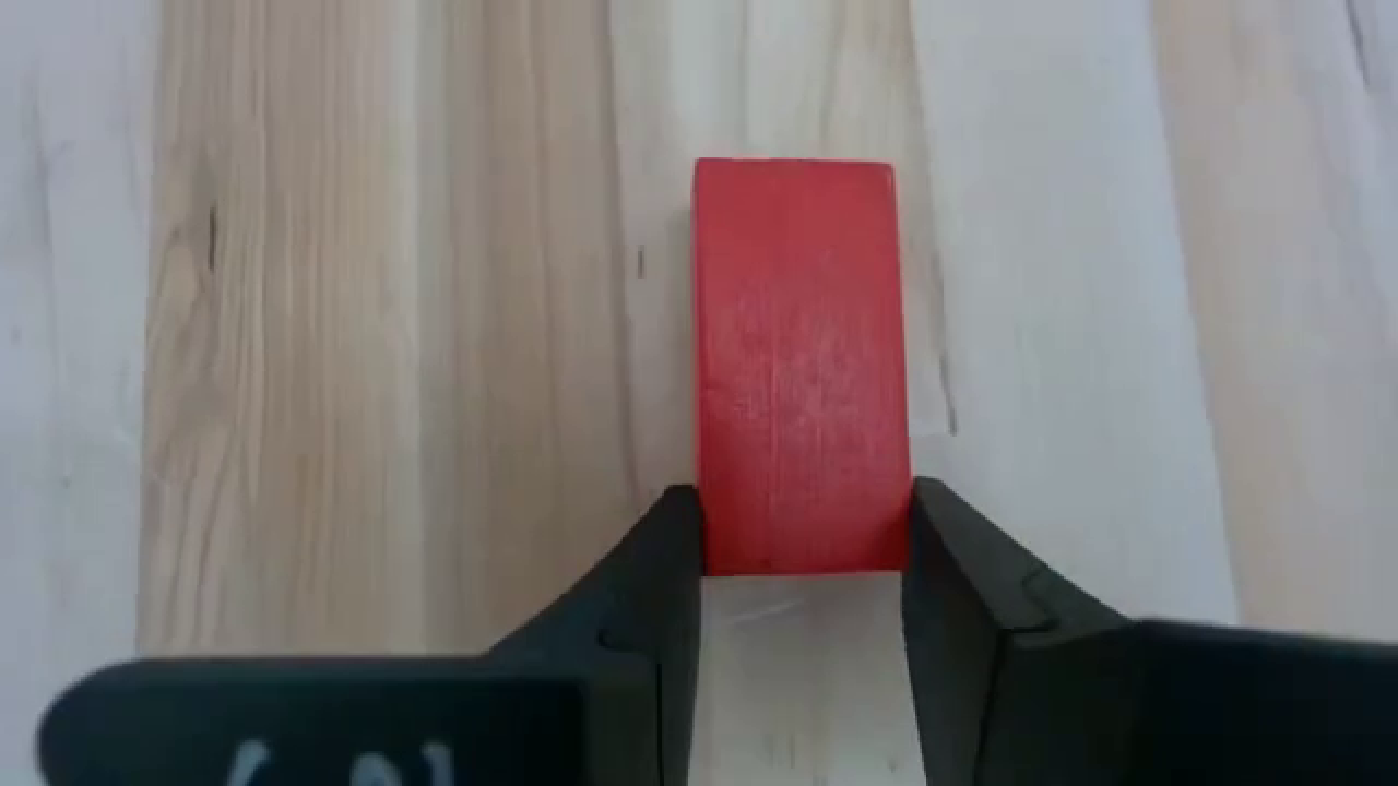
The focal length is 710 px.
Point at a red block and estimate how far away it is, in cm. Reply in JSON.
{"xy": [798, 293], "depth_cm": 10.4}
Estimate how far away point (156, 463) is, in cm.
11.1
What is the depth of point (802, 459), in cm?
10.0
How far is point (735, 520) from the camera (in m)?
0.10
